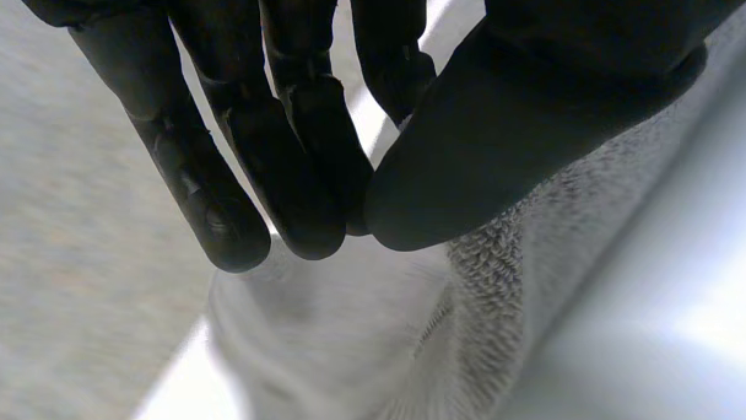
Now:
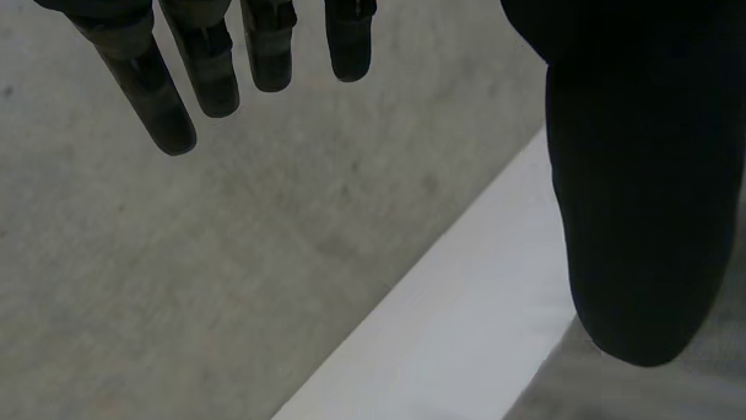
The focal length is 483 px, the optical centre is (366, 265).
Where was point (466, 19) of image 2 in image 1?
out of view
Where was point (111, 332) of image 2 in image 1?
[55, 201]
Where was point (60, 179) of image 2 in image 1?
out of view
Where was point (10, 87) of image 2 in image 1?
out of view
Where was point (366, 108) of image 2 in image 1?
out of view
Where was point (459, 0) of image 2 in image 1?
out of view
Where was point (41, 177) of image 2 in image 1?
out of view
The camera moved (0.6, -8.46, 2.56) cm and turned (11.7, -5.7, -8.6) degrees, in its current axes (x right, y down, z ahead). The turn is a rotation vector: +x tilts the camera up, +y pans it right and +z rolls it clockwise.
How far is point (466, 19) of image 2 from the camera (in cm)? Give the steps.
Same point in image 1: out of view, so can't triangulate
Estimated depth ≈ 77.7 cm
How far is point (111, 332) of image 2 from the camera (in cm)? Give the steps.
Same point in image 1: (55, 201)
Lens distortion: small
Without the rotation = (55, 201) rotated by (-11.7, 5.7, 8.6) degrees = (128, 261)
Shift in y = 261 - 332 = -71 px
Pixels from centre = 261 - 265 = -4 px
Depth = (focal length * move down - pixels from centre * move ahead) / shift = (483 * (-8.46) - (-4) * 2.56) / (-71) = (-4086.18 - (-10.24)) / (-71) = -4075.94 / (-71) = 57.4 cm
